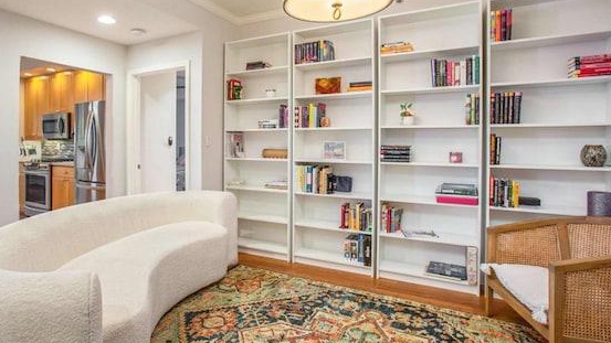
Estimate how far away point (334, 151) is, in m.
3.37
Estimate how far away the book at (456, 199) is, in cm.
274.2
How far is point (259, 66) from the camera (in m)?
3.70
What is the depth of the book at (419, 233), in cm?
291.5
